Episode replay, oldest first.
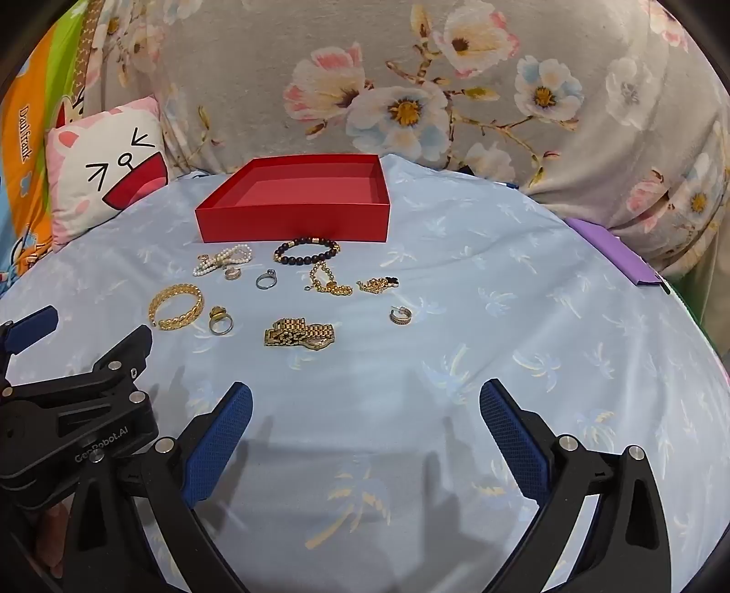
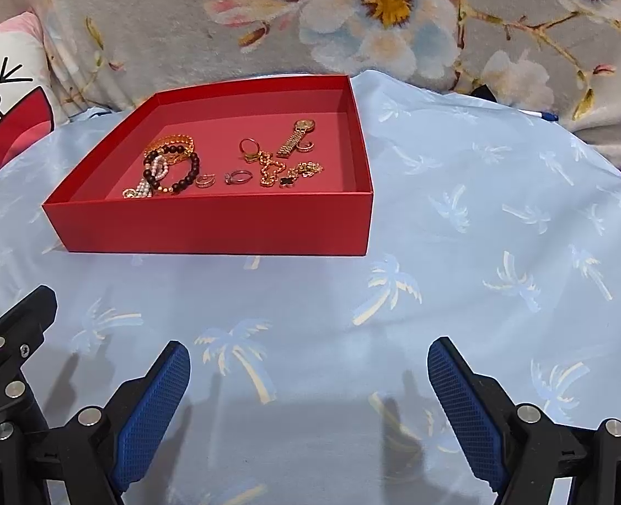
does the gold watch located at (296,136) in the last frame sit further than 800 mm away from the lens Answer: No.
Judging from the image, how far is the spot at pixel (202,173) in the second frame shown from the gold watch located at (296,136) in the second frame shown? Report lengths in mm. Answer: 103
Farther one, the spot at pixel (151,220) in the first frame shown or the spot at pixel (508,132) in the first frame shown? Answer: spot at pixel (508,132) in the first frame shown
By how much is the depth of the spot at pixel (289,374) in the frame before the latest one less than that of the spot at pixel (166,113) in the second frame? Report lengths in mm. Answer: 207
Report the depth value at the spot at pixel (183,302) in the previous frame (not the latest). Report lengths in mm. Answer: 226
